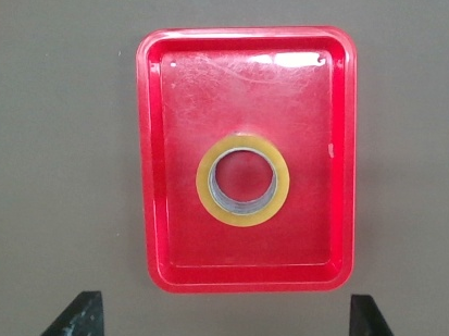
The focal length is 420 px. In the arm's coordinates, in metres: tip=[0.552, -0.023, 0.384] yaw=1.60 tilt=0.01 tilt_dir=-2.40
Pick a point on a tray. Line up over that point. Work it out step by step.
Tray: at (158, 162)
Going straight down, the gripper lands at: (249, 165)
Error right in the image ≈ -0.116 m
Error up in the image ≈ 0.007 m
Image right, in the arm's axes = (cos(yaw), sin(yaw)) = (cos(1.60), sin(1.60)) = (-0.029, 1.000)
Image up, in the arm's axes = (-sin(yaw), cos(yaw)) = (-1.000, -0.029)
Move = error right × image right + error up × image up = -0.116 × (-0.029, 1.000) + 0.007 × (-1.000, -0.029) = (-0.004, -0.116) m
New position = tip + move = (0.552, -0.023) + (-0.004, -0.116) = (0.548, -0.139) m
Distance to move = √((-0.004)² + (-0.116)²) = 0.116 m
Already lined up (within 0.02 m)? 0.116 ≥ 0.02, so no
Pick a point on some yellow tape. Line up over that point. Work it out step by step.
Yellow tape: at (242, 179)
Going straight down, the gripper lands at: (249, 165)
Error right in the image ≈ -0.010 m
Error up in the image ≈ -0.019 m
Image right, in the arm's axes = (cos(yaw), sin(yaw)) = (cos(1.60), sin(1.60)) = (-0.029, 1.000)
Image up, in the arm's axes = (-sin(yaw), cos(yaw)) = (-1.000, -0.029)
Move = error right × image right + error up × image up = -0.010 × (-0.029, 1.000) + (-0.019) × (-1.000, -0.029) = (0.019, -0.009) m
New position = tip + move = (0.552, -0.023) + (0.019, -0.009) = (0.571, -0.032) m
Distance to move = √(0.019² + (-0.009)²) = 0.021 m
Already lined up (within 0.02 m)? 0.021 ≥ 0.02, so no
